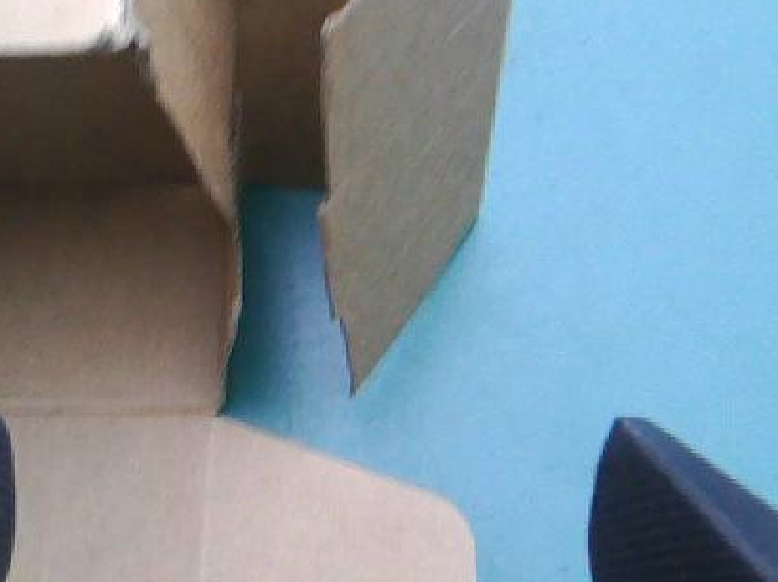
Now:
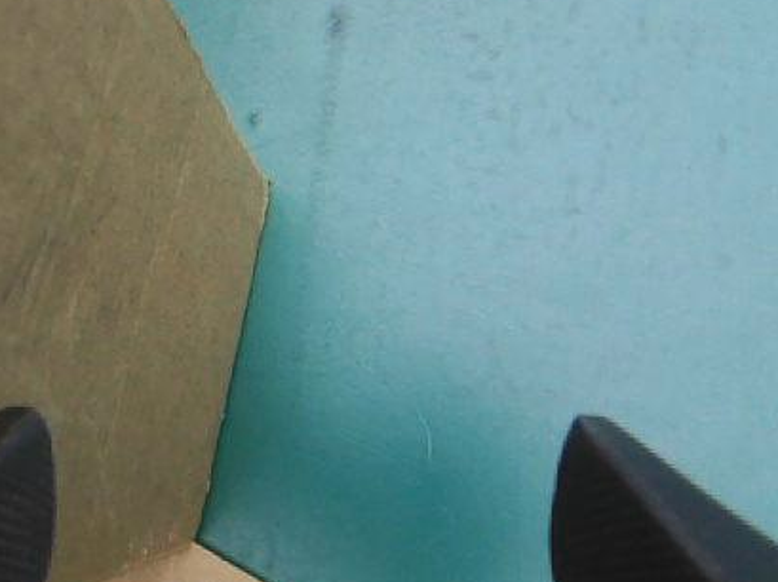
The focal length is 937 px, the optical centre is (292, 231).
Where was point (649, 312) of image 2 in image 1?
[524, 214]
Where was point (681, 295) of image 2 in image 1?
[542, 201]
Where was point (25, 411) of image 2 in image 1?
on the gripper
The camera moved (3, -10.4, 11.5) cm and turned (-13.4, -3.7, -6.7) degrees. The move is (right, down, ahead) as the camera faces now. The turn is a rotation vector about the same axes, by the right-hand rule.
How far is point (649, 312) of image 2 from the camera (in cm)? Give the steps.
In image 1: (524, 214)
Lens distortion: small
Without the rotation = (524, 214) rotated by (13.4, 3.7, 6.7) degrees = (611, 20)
Shift in y = 20 − 312 = -292 px
Pixels from centre = 20 − 231 = -211 px
Depth = (focal length × move down − pixels from centre × move ahead) ÷ shift = (937 × (-10.4) − (-211) × 11.5) ÷ (-292) = (-9744.8 − (-2426.5)) ÷ (-292) = -7318.3 ÷ (-292) = 25.1 cm
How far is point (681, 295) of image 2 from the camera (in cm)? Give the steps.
In image 1: (542, 201)
Lens distortion: small
Without the rotation = (542, 201) rotated by (13.4, 3.7, 6.7) degrees = (633, 9)
Shift in y = 9 − 295 = -286 px
Pixels from centre = 9 − 231 = -222 px
Depth = (focal length × move down − pixels from centre × move ahead) ÷ shift = (937 × (-10.4) − (-222) × 11.5) ÷ (-286) = (-9744.8 − (-2553)) ÷ (-286) = -7191.8 ÷ (-286) = 25.1 cm
